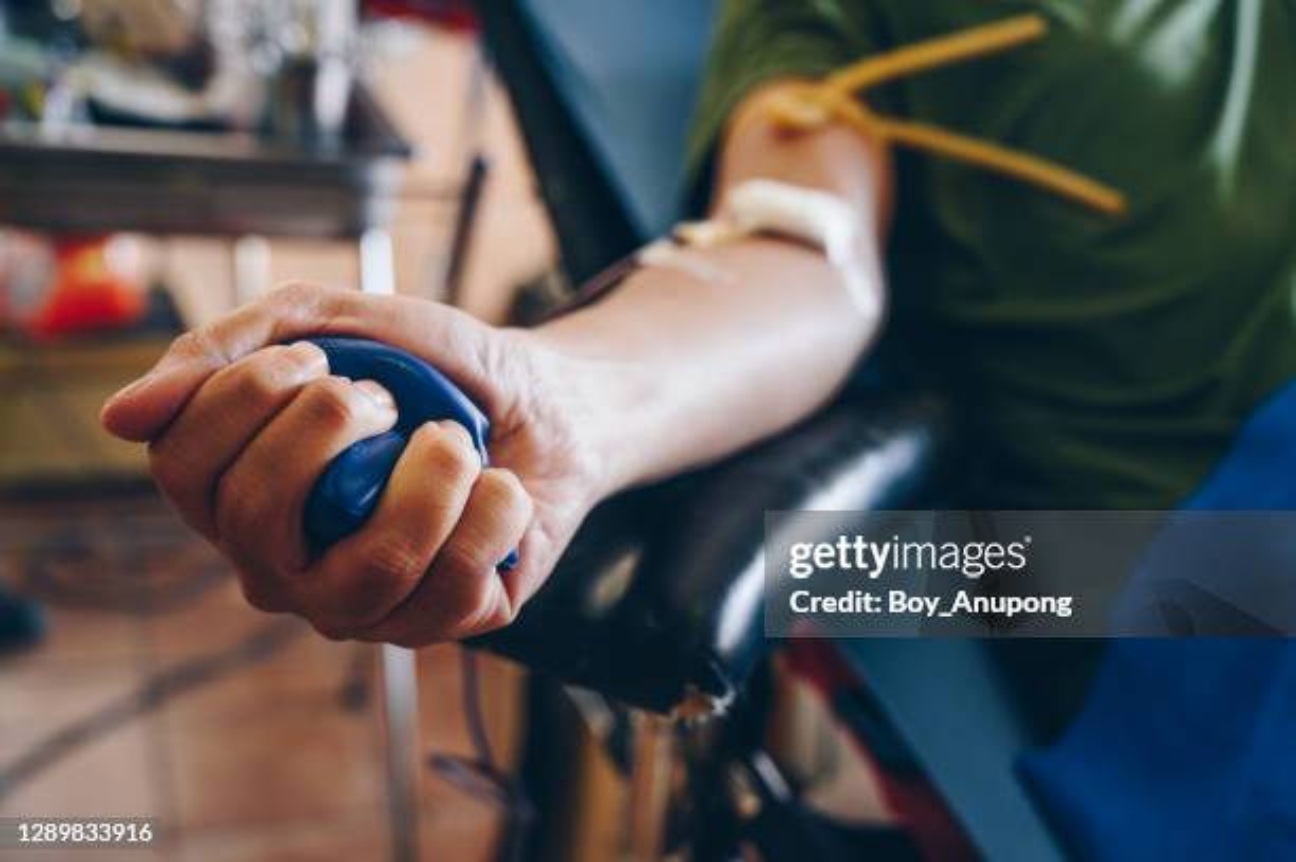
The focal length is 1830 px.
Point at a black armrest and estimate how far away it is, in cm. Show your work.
Location: (708, 558)
Edge pixels: (547, 672), (937, 401)
Span in the image = √((937 - 547)² + (672 - 401)²) = 475 px
Actual span ≈ 16.0 cm
Depth = focal length · actual span / span in the image = 1830 · 16.0 / 475 = 61.6 cm
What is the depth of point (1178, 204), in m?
0.84
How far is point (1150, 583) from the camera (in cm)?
72.2
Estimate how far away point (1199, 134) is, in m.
0.84
